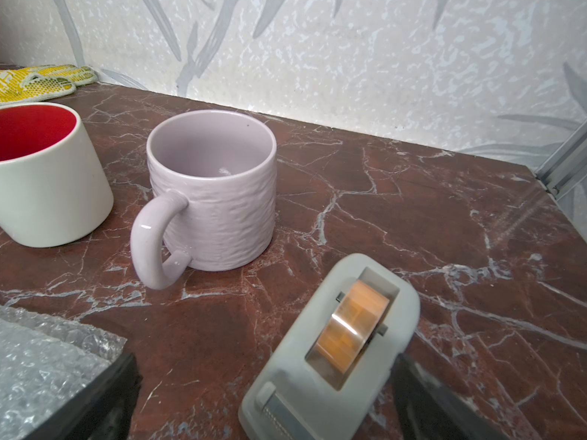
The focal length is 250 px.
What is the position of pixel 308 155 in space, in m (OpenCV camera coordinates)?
(0.017, -0.080, 0.340)

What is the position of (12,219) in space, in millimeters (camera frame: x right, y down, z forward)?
(-203, 0, 157)

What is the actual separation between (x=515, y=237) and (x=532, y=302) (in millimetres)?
78

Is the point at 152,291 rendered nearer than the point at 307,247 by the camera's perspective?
Yes

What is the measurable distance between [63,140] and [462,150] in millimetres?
516

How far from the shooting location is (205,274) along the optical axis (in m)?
0.20

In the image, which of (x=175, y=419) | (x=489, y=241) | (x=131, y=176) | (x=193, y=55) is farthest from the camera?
(x=193, y=55)

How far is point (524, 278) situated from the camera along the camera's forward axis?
257 millimetres

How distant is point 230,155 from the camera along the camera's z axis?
22.2cm

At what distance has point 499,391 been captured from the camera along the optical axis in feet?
0.60

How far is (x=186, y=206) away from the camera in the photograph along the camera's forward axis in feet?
0.50

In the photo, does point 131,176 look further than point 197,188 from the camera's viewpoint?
Yes

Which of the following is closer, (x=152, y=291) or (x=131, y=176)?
(x=152, y=291)

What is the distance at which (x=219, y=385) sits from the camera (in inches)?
5.98

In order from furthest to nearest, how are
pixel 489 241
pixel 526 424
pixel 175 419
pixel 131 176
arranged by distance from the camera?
pixel 489 241 > pixel 131 176 > pixel 526 424 > pixel 175 419

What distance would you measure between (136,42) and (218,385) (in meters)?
0.50

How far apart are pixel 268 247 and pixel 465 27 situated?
1.184ft

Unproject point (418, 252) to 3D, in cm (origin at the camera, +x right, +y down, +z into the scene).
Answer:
(11.7, 2.9, 25.7)

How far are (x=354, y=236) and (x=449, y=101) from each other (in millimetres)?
280

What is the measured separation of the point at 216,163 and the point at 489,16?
37.2cm

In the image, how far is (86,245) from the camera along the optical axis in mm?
197

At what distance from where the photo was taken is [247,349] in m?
0.17

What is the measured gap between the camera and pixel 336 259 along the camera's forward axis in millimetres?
235
